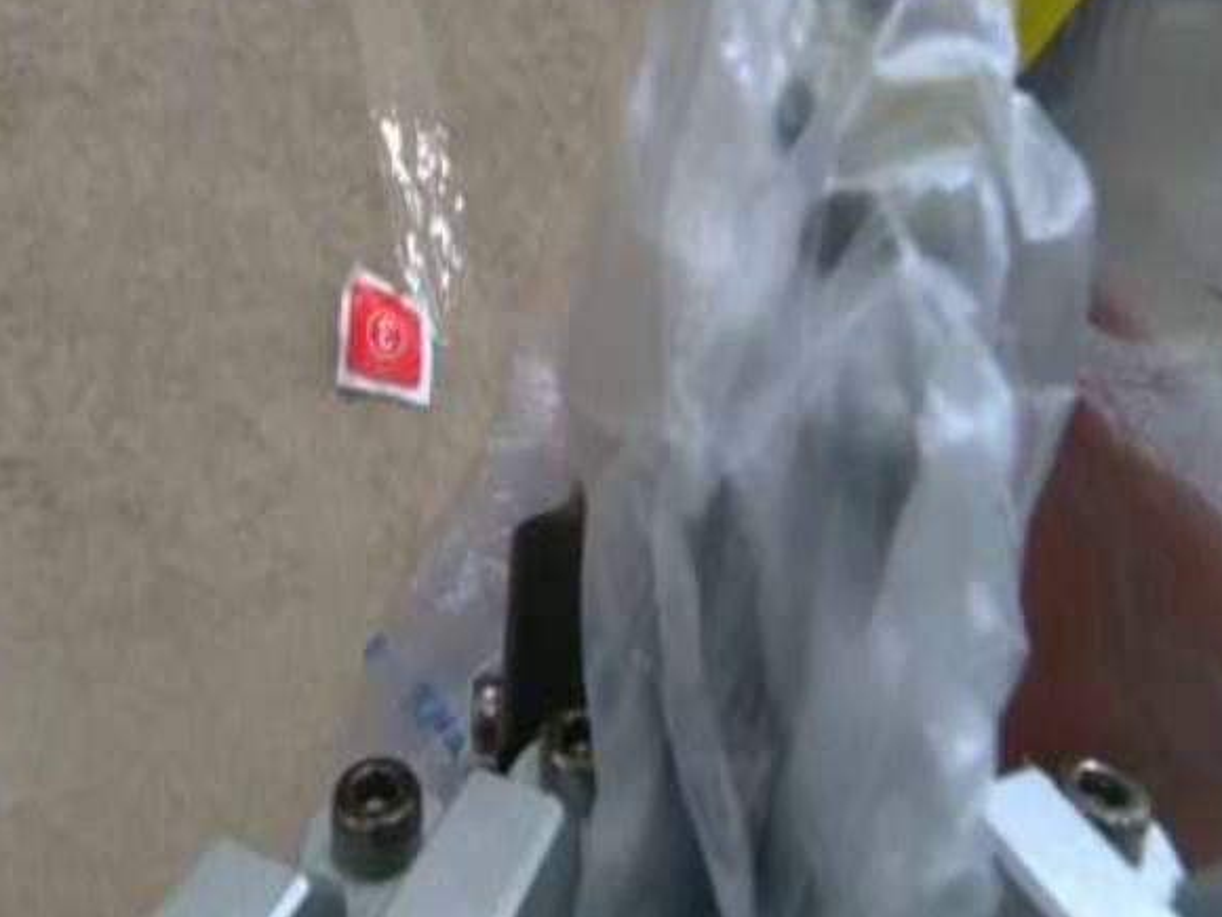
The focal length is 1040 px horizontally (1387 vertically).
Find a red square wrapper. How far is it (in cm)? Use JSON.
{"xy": [382, 325], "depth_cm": 51.8}
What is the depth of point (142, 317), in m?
0.486
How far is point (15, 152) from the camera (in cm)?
49.5
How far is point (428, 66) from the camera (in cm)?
58.8
